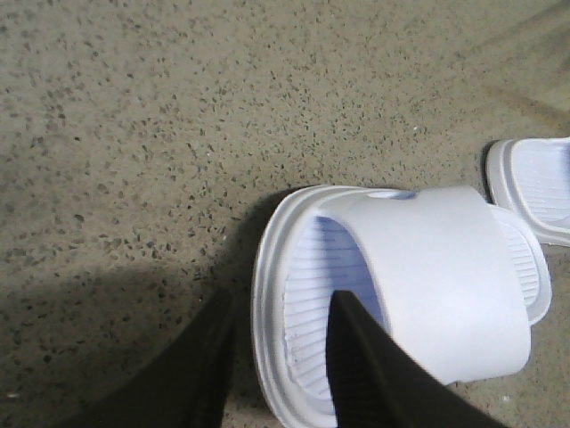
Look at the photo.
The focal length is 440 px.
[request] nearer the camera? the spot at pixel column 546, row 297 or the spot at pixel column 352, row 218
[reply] spot at pixel column 352, row 218
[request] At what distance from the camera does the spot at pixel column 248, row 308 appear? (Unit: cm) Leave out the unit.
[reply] 18.2
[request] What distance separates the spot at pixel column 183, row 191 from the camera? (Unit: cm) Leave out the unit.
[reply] 17.6
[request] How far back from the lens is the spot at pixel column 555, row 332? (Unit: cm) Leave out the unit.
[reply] 35.0
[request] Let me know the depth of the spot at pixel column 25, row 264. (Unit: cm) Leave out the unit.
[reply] 13.6
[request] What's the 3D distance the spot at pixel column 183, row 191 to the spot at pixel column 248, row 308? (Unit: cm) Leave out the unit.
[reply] 5.5
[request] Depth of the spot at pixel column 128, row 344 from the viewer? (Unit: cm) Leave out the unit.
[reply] 14.9
